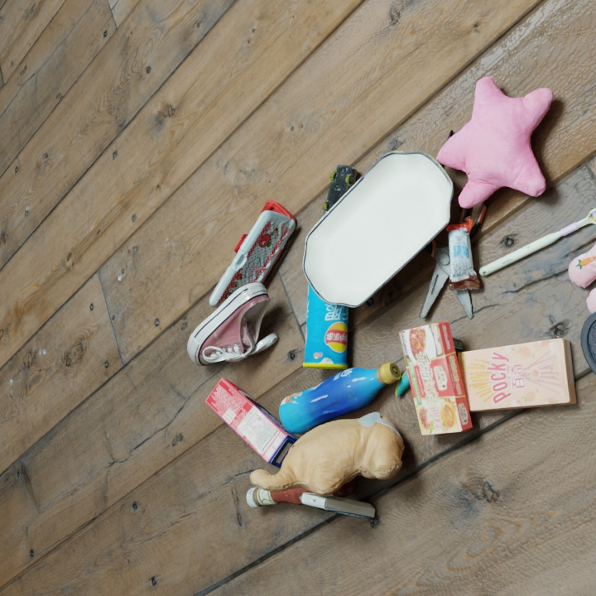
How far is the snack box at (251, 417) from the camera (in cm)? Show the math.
Edges: (214, 386), (286, 454)
Real size ~ 16.6 cm
Apparent size = sqrt((286 - 214)**2 + (454 - 386)**2) = 99 px
Focal length ~ 760 px
Depth = focal length * real size / apparent size = 760 * 16.6 / 99 = 127.4 cm
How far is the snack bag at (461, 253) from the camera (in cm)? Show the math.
Edges: (458, 222), (467, 290)
Real size ~ 9.7 cm
Apparent size = sqrt((467 - 458)**2 + (290 - 222)**2) = 69 px
Depth = focal length * real size / apparent size = 760 * 9.7 / 69 = 106.8 cm
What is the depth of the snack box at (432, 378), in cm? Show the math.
Edges: (424, 325), (448, 433)
Real size ~ 15.5 cm
Apparent size = sqrt((448 - 424)**2 + (433 - 325)**2) = 111 px
Depth = focal length * real size / apparent size = 760 * 15.5 / 111 = 106.1 cm
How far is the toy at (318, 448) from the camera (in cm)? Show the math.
Edges: (249, 480), (403, 439)
Real size ~ 23.3 cm
Apparent size = sqrt((403 - 249)**2 + (480 - 439)**2) = 159 px
Depth = focal length * real size / apparent size = 760 * 23.3 / 159 = 111.4 cm
